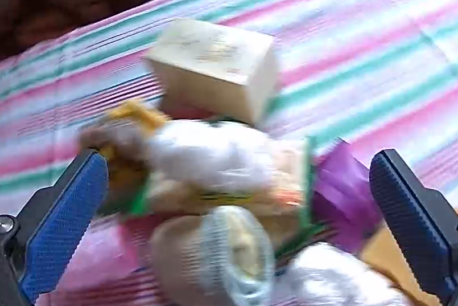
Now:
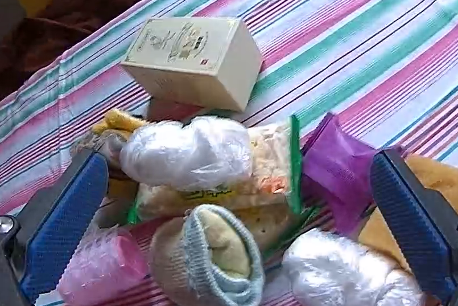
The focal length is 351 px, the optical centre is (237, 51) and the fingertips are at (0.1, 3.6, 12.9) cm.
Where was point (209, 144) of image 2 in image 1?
[238, 149]
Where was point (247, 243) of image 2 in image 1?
[261, 247]
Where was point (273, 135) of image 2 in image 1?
[292, 152]
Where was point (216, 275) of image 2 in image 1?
[229, 275]
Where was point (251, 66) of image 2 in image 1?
[270, 84]
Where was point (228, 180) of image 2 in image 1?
[251, 186]
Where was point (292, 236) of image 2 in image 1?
[296, 247]
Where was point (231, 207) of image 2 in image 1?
[251, 212]
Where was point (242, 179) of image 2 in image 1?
[261, 187]
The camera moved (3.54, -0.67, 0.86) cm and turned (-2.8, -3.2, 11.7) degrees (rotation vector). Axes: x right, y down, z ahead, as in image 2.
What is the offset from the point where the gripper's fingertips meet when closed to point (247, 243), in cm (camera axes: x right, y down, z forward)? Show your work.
Same point in image 1: (261, 247)
Lens distortion: too large to triangulate
Depth by eye ≈ 15.3 cm
Right of the camera ≈ 0.5 cm
Down from the camera ≈ 9.4 cm
Offset = (right, down, depth) - fingertips = (0.5, 9.4, 15.3) - (0.1, 3.6, 12.9) = (0.4, 5.8, 2.4) cm
Would closing now pinch that exact spot? no
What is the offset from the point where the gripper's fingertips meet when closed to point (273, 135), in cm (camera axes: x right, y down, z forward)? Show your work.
Same point in image 1: (292, 152)
Lens distortion: small
Without the rotation = (292, 152) rotated by (2.8, 3.2, -11.7) degrees = (329, 120)
Disparity in x = 329 - 273 = 56 px
Pixels from centre = 329 - 237 = 92 px
Depth = (focal length * move right - pixels from centre * move ahead) / disparity = (351 * 3.54 - 92 * 0.86) / 56 = (1242.54 - 79.12) / 56 = 1163.42 / 56 = 20.8 cm
Right of the camera ≈ 2.2 cm
Down from the camera ≈ 5.1 cm
Offset = (right, down, depth) - fingertips = (2.2, 5.1, 20.8) - (0.1, 3.6, 12.9) = (2.1, 1.5, 7.9) cm
Would closing now pinch that exact spot? no
